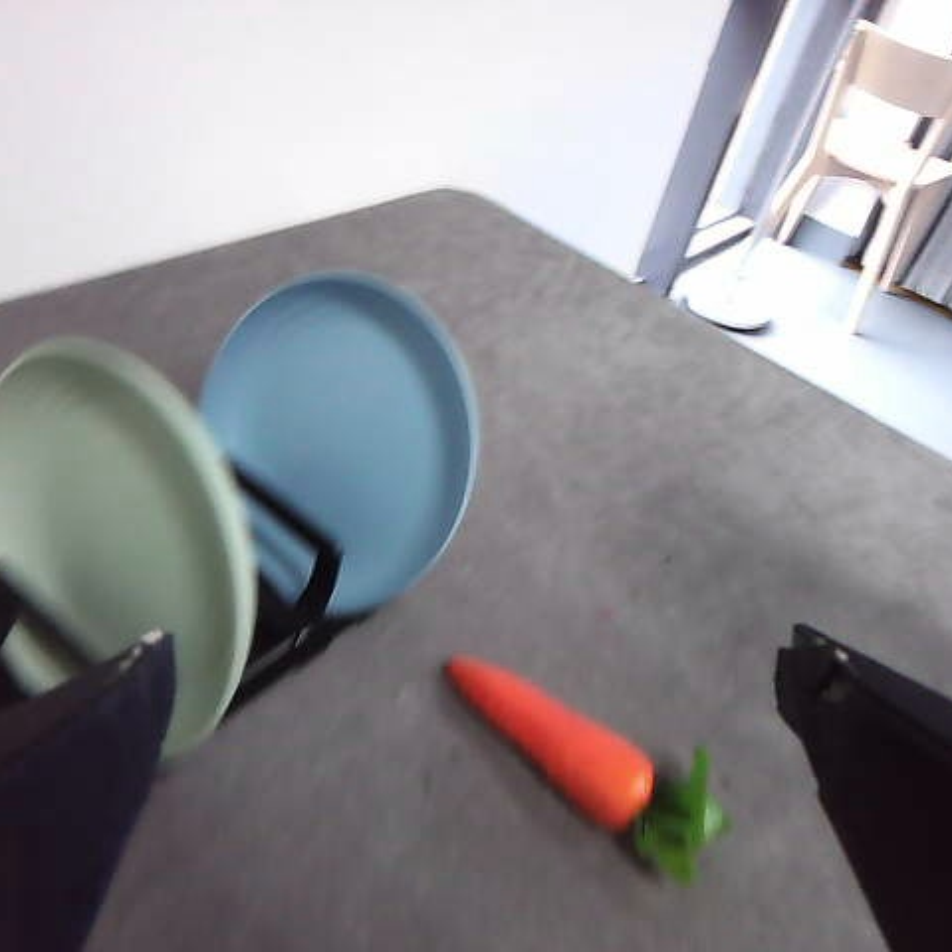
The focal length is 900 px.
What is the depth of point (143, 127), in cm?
75.6
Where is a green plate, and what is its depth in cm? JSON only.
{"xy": [100, 486], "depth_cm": 47.3}
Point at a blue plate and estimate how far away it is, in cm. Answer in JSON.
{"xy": [338, 397], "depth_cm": 56.3}
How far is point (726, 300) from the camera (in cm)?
277.0
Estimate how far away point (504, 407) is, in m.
0.782
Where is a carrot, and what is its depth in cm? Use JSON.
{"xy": [590, 762], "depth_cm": 49.1}
